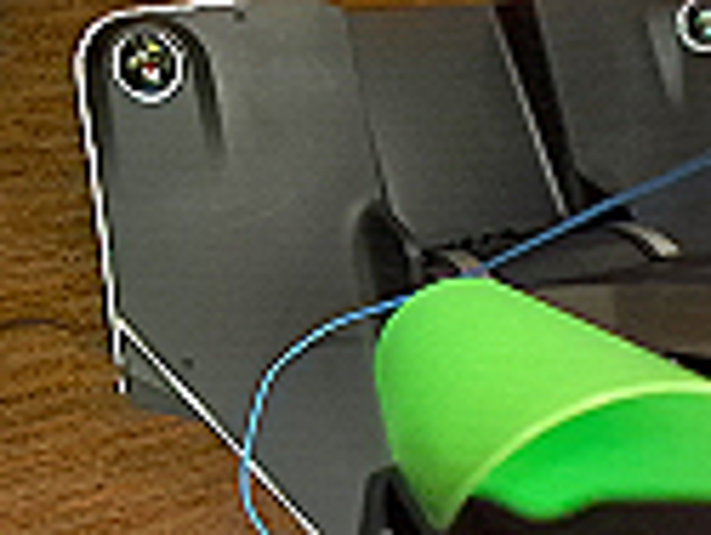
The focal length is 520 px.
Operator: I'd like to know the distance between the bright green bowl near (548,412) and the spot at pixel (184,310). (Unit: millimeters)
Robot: The spot at pixel (184,310) lies at a distance from the bright green bowl near (548,412) of about 326 mm.
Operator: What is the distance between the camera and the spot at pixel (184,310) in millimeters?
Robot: The range from the camera to the spot at pixel (184,310) is 384 mm.
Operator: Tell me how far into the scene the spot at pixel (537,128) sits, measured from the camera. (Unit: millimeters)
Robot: Relative to the camera, the spot at pixel (537,128) sits at a depth of 521 mm.
